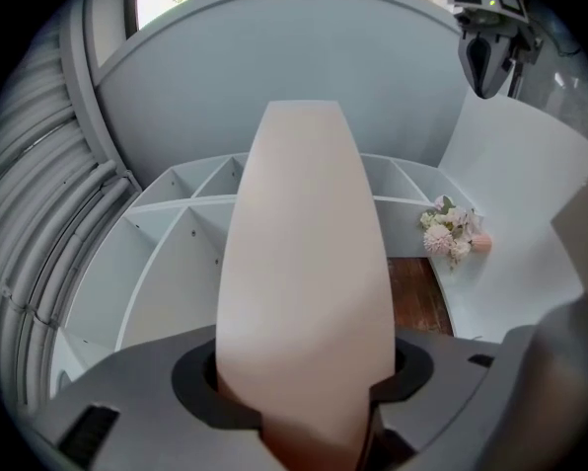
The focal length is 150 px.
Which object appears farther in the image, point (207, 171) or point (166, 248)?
point (207, 171)

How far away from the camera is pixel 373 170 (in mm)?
492

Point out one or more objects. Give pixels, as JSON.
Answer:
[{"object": "flat pale board", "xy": [305, 256]}]

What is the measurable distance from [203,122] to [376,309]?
107.2 centimetres

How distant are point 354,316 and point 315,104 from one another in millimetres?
172

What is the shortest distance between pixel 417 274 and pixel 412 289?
3.28 inches

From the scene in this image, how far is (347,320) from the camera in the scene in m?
0.057

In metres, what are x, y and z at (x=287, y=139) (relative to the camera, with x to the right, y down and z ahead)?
(-0.005, -0.068, 0.097)

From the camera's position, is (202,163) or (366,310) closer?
(366,310)

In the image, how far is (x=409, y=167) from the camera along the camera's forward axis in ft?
1.505

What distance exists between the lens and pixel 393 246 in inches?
15.81

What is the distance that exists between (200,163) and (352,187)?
64.2cm

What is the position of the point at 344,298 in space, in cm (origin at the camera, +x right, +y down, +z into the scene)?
(2.3, 2.9, 6.2)

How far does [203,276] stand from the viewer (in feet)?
1.173

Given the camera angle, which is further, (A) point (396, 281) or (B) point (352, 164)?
(A) point (396, 281)

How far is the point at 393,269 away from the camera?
0.501 metres

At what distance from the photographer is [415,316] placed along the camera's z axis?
0.374 m

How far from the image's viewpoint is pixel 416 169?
0.457 metres
